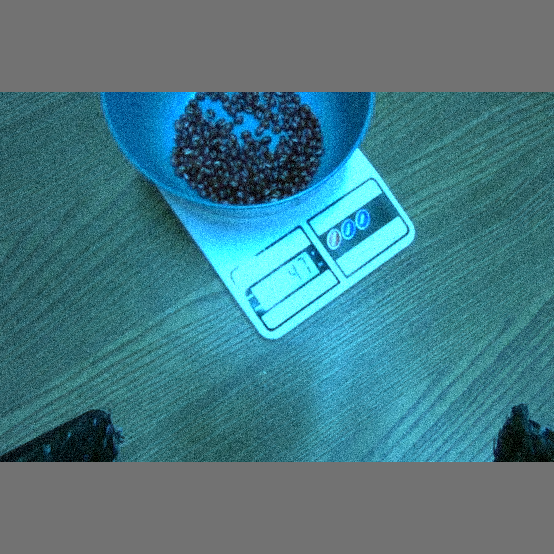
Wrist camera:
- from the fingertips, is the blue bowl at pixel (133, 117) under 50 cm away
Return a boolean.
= true
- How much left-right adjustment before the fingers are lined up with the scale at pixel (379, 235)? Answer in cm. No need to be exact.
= right 5
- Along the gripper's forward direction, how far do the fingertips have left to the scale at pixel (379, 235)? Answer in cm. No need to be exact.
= 24
